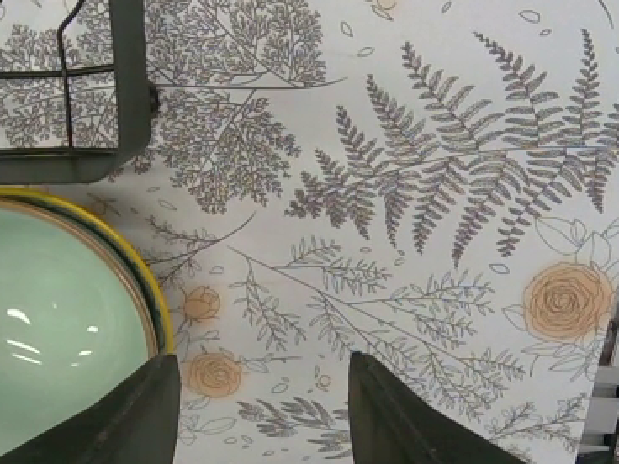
**Question:** Tell me the distance between the camera and point (394, 200).
a. 304 mm
b. 578 mm
**Answer:** a. 304 mm

**Question:** Please verify whether the lens is less than 200 mm from the green bowl at (9, 328).
a. Yes
b. No
**Answer:** b. No

**Question:** Length of the straight line joining the green bowl at (9, 328) and point (271, 244)?
a. 60 mm
b. 124 mm
**Answer:** b. 124 mm

